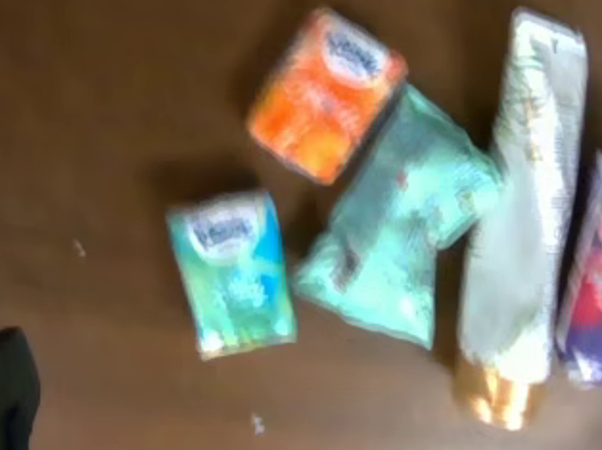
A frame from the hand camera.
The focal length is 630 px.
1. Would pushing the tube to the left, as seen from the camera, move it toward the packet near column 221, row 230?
yes
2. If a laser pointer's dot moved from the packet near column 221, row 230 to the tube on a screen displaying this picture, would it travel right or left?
right
